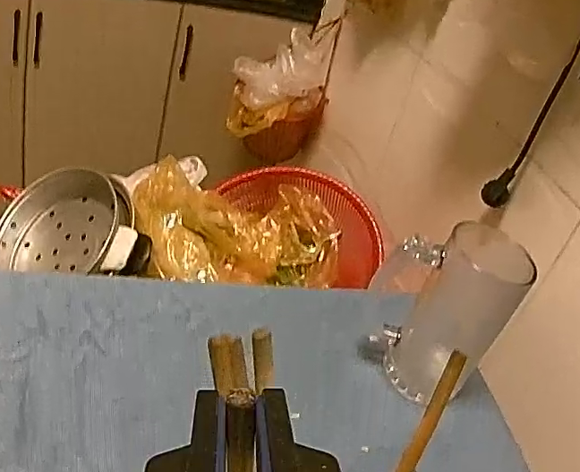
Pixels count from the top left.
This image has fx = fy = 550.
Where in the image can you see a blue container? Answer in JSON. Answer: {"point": null}
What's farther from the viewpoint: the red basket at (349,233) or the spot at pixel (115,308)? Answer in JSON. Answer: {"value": "red basket at (349,233)"}
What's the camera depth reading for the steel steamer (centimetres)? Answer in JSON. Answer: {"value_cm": 79}
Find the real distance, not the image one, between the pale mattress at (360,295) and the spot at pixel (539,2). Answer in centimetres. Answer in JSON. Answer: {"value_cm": null}
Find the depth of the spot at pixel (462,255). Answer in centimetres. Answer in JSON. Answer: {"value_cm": 40}
